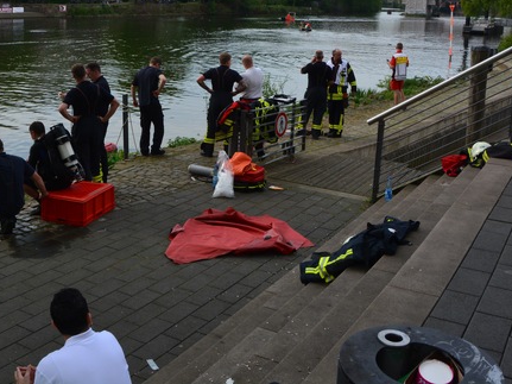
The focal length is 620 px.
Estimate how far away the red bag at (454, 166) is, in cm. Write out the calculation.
Opposite edges: (441, 162), (468, 162)
Real span ≈ 33.7 cm
Apparent span = 468 - 441 = 27 px
Depth = focal length * real span / apparent span = 620 * 33.7 / 27 = 773.9 cm
